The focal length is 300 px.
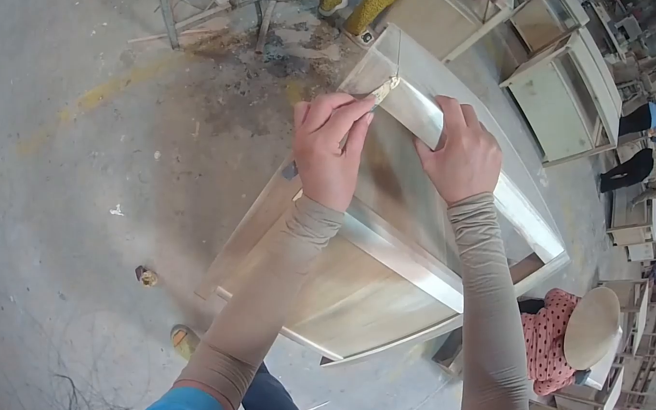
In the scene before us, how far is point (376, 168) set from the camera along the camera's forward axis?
533mm

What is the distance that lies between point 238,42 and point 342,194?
1289mm

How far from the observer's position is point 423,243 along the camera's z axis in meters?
0.485

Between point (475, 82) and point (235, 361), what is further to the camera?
point (475, 82)

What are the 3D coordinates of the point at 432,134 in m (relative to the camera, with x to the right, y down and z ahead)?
(0.118, -0.077, 0.312)

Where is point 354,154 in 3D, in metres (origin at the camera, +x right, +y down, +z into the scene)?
(0.027, -0.051, 0.296)

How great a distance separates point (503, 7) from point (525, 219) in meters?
1.256

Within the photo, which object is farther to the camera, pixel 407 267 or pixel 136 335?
pixel 136 335

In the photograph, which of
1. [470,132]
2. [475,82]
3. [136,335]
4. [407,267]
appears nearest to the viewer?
[470,132]

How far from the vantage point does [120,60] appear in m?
1.028

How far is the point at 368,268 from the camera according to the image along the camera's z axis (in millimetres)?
478

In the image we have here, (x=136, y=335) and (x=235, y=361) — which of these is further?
(x=136, y=335)

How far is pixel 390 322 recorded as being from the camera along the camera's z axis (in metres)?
0.573

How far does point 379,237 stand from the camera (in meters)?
0.420

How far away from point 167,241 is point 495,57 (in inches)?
99.43

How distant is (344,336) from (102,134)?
1.244 m

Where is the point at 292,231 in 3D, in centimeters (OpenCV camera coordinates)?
(-3.6, 2.7, 30.0)

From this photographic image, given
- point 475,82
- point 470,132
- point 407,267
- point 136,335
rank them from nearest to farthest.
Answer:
point 470,132 < point 407,267 < point 136,335 < point 475,82

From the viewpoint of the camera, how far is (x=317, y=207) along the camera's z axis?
11.75 inches

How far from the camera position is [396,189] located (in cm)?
53.8

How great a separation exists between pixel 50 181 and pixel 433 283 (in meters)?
1.512

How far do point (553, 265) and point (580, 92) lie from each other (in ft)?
6.573

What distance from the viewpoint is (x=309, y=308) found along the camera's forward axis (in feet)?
1.992
